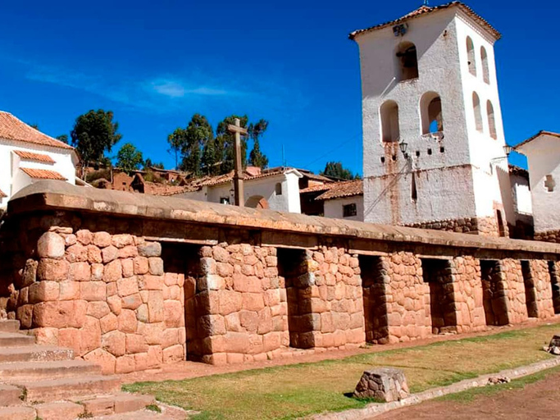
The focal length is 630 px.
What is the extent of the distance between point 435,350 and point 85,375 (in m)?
6.12

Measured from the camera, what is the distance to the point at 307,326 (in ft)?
32.1

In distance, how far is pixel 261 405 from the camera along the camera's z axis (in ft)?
18.4

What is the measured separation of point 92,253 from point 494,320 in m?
10.8

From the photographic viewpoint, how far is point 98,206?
22.6 feet

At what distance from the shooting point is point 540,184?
86.9ft

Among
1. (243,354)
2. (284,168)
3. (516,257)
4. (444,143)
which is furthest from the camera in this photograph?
(284,168)

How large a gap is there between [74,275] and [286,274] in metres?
4.08

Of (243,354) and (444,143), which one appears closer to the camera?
(243,354)

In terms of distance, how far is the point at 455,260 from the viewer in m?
13.4

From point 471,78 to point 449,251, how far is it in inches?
609

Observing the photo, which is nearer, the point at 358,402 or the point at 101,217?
the point at 358,402

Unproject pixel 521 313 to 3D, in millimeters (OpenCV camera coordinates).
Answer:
(5963, 2557, 15629)

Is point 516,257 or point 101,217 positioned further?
point 516,257

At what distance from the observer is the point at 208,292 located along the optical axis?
321 inches

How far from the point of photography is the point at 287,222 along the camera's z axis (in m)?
9.41

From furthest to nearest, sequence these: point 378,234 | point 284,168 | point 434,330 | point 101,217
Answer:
point 284,168
point 434,330
point 378,234
point 101,217

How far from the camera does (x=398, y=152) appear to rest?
88.3ft

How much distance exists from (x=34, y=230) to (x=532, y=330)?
10.5 metres

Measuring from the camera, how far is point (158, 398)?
5626 mm

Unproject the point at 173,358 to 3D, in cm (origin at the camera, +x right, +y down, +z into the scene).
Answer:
(-135, 188, 805)

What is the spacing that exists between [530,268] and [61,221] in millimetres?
13283

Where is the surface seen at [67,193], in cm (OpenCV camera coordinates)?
(-222, -18, 665)
